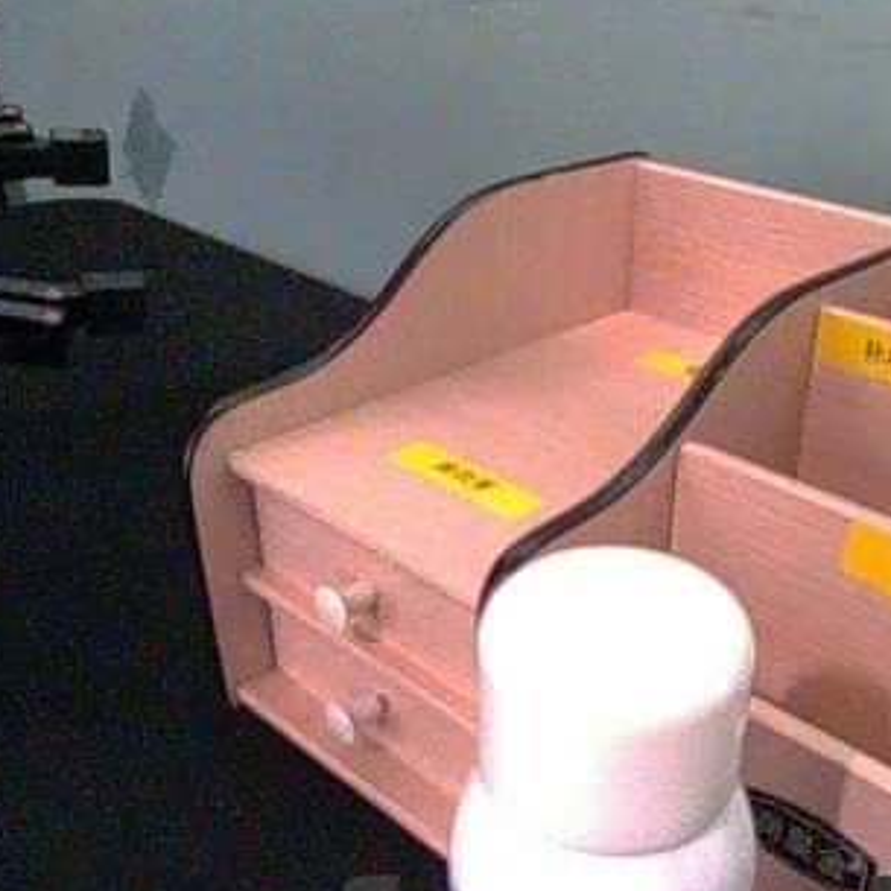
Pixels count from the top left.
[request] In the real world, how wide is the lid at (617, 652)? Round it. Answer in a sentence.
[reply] The breadth of the lid at (617, 652) is about 3 centimetres.
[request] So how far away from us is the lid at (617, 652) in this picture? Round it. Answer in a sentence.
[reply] The lid at (617, 652) sits 14 centimetres from the camera.
